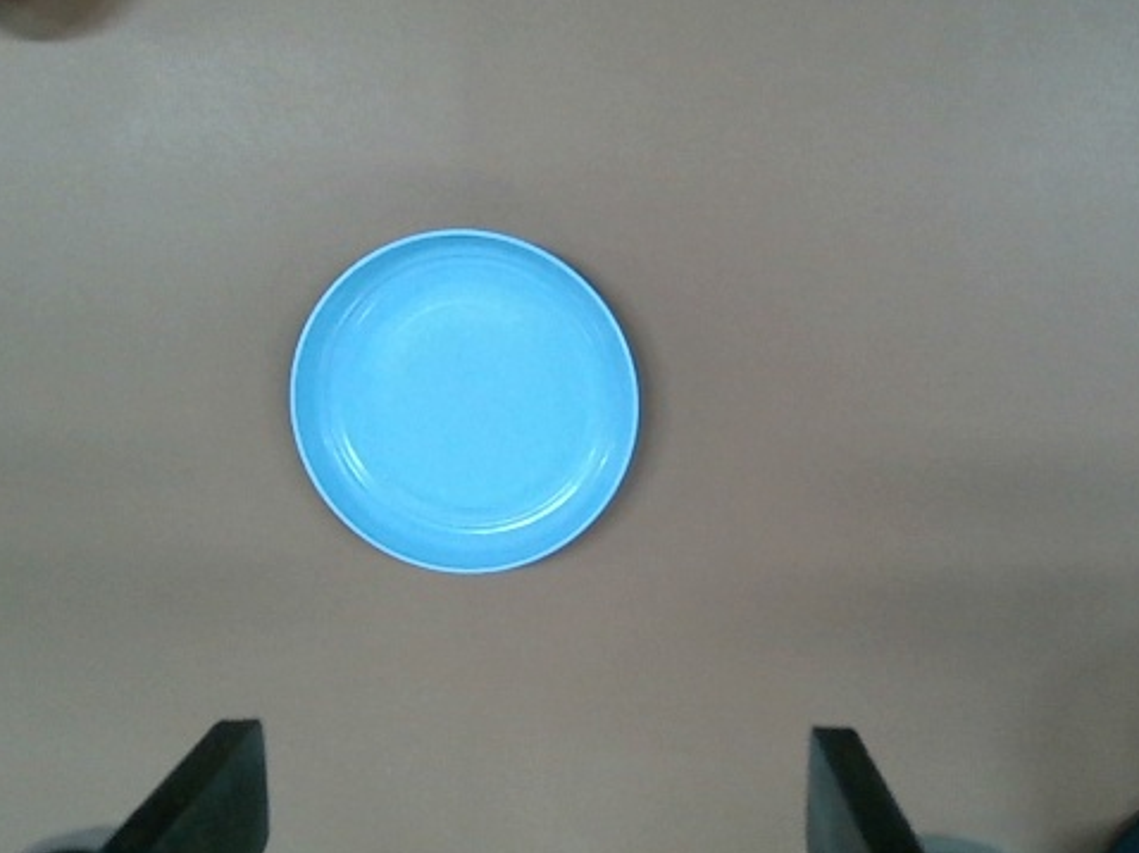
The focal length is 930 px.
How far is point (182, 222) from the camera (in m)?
0.540
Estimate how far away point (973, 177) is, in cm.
52.2
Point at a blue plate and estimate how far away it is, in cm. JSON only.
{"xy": [465, 375], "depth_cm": 54.5}
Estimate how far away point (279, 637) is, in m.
0.587
